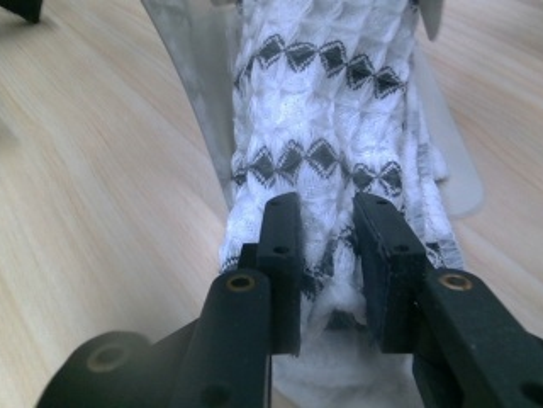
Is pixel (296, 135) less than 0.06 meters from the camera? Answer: No
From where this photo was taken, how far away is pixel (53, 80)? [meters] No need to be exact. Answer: Roughly 0.19 meters
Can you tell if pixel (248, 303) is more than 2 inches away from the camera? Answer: Yes
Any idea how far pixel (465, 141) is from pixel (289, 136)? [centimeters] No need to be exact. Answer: Roughly 8 centimeters
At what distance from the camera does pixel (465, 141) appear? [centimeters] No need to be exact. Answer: Roughly 13 centimeters
